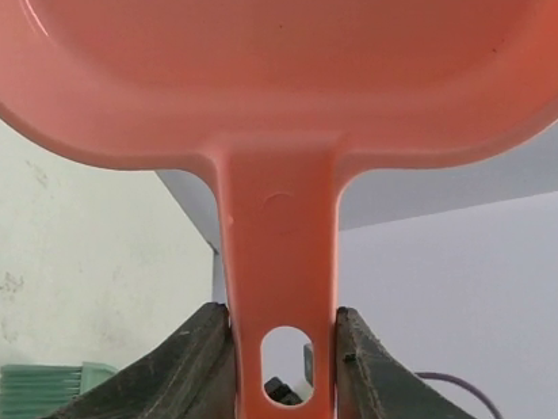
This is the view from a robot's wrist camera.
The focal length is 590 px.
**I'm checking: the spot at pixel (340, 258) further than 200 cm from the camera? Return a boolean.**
False

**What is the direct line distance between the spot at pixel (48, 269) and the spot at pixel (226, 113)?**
57.3 cm

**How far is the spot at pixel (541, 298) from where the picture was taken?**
99.3 cm

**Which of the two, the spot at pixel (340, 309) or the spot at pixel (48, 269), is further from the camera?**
The spot at pixel (48, 269)

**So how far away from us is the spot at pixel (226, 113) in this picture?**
13.5 cm

